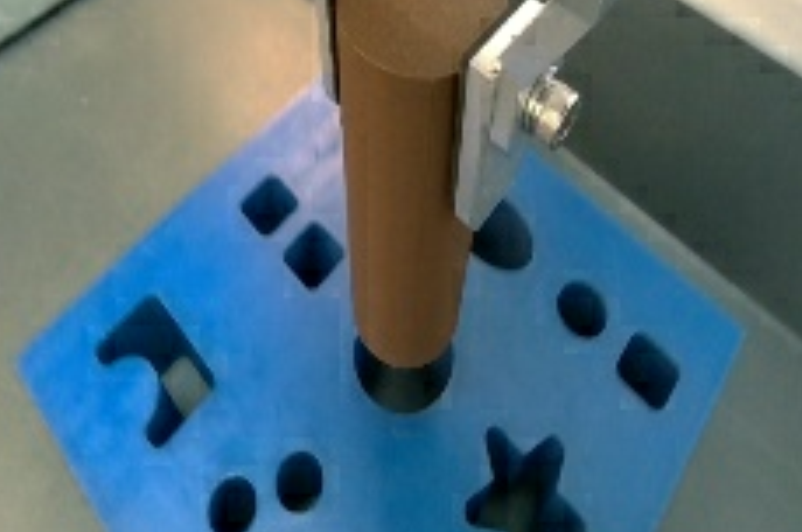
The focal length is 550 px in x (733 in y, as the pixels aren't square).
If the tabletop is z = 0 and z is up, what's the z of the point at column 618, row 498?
It's 51 mm up.
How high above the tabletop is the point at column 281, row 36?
It's 0 mm up.
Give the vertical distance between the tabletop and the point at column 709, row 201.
Its height is 31 mm.
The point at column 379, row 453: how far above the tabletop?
It's 51 mm up.
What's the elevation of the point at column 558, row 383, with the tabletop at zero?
Its height is 51 mm.
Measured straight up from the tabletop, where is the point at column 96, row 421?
Its height is 52 mm.
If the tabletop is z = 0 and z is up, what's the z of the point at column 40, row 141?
It's 0 mm up.
